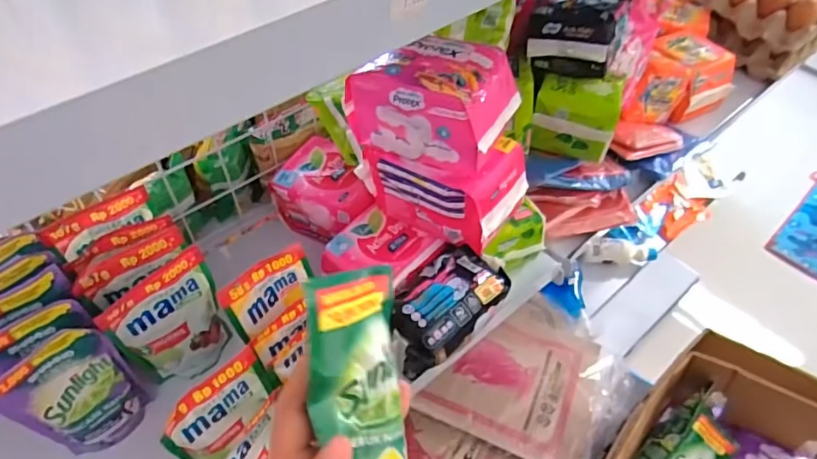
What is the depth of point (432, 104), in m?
0.446
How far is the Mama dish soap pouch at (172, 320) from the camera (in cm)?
48.6
